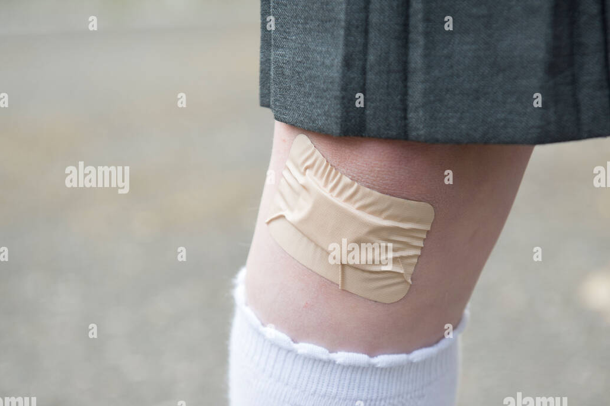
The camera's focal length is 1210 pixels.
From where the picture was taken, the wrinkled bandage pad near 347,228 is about 19 in away.
